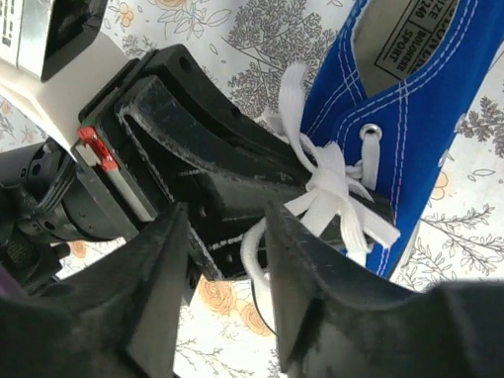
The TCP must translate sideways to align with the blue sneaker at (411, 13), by 8.7 cm right.
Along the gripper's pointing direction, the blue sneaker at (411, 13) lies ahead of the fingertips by 9.8 cm.
